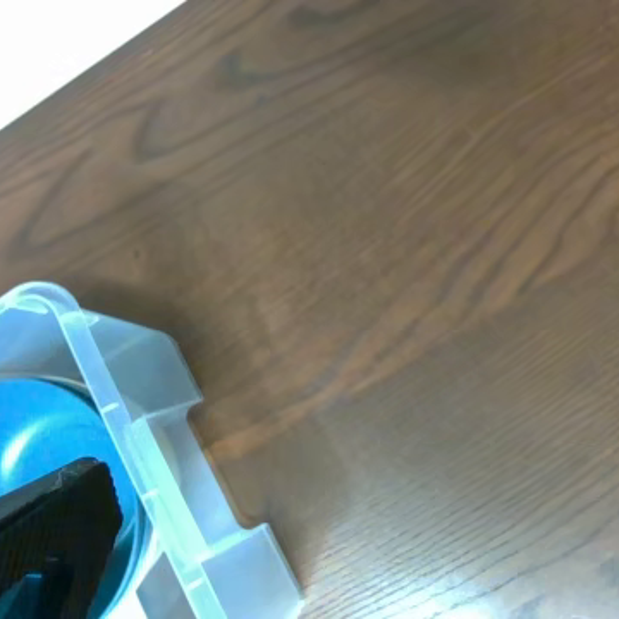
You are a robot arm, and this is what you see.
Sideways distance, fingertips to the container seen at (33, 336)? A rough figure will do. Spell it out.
twenty-two centimetres to the left
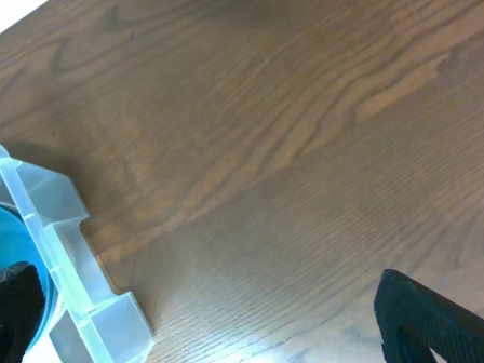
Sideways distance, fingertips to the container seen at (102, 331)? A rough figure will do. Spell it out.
nine centimetres to the left
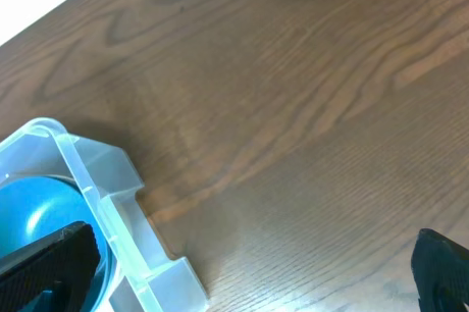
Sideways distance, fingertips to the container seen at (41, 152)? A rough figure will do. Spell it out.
twenty-three centimetres to the left
